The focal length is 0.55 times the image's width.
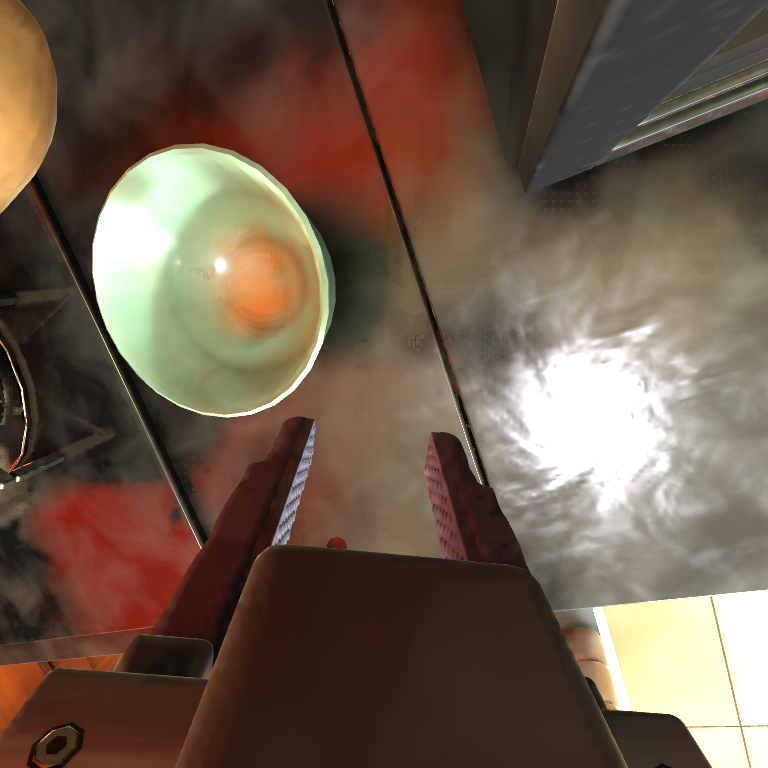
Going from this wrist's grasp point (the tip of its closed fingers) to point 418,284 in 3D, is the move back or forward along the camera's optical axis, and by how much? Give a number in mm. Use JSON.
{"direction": "forward", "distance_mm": 65}

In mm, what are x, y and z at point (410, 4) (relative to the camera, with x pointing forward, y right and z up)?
(198, 12, 171)

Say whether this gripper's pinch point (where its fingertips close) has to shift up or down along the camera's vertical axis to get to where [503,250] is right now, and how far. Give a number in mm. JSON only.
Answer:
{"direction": "up", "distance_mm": 89}

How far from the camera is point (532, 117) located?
0.113 metres

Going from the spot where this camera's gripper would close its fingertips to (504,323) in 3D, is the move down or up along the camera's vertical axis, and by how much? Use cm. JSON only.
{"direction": "up", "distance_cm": 5.4}

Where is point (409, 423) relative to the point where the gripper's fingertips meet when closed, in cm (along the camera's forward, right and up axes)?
(8.7, 2.0, 0.0)

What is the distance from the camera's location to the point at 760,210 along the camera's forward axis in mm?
188

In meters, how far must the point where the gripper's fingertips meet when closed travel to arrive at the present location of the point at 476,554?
0.073

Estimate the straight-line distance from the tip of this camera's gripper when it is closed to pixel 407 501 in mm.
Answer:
114

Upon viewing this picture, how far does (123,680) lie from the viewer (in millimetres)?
53

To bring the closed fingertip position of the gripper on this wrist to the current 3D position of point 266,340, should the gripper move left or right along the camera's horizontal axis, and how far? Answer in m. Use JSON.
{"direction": "left", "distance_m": 0.062}

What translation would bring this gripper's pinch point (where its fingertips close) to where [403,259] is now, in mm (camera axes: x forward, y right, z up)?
(62, 15, 88)

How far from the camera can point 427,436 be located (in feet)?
0.831

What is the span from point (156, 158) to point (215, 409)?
11.2cm

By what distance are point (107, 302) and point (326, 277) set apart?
115 mm

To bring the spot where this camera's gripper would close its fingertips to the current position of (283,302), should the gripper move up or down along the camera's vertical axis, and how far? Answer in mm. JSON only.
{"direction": "up", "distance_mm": 69}

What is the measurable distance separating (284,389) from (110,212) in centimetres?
11.2

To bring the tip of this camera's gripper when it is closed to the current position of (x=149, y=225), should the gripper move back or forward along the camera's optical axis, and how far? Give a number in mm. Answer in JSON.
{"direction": "forward", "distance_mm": 50}

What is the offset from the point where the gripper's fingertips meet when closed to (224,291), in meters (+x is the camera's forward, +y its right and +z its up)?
(0.088, -0.087, 0.077)

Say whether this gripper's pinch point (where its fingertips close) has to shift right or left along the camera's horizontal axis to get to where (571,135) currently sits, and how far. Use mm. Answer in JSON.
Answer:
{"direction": "right", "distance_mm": 49}
